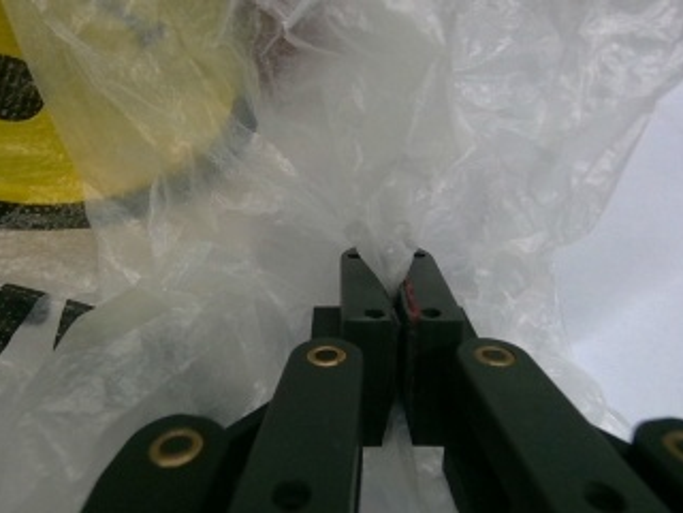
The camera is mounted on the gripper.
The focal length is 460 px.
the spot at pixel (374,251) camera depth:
4.3 in
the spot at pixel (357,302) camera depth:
3.3 in
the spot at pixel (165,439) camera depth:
2.3 in
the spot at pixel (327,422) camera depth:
2.3 in
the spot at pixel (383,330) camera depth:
3.1 in
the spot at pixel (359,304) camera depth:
3.3 in
